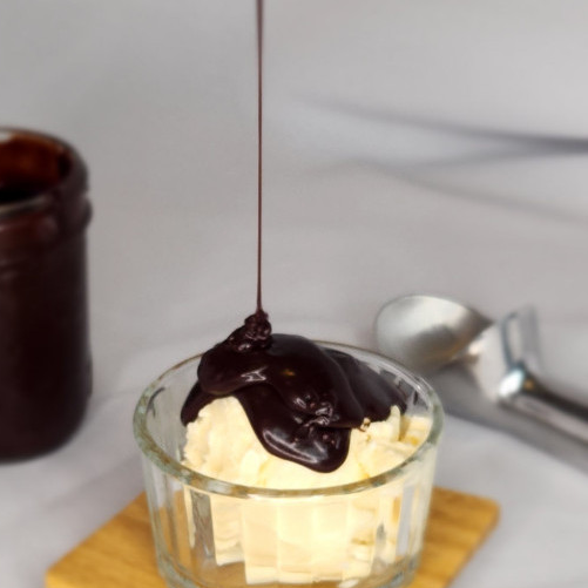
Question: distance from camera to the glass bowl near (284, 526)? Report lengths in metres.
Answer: 0.688m

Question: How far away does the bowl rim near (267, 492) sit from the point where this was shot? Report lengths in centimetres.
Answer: 67.6cm

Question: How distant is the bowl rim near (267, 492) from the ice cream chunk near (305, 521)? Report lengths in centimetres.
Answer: 1.8cm

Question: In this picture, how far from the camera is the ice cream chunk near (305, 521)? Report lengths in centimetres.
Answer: 68.5cm

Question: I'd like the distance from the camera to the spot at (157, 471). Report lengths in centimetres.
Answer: 70.9cm

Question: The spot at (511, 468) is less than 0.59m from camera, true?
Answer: no

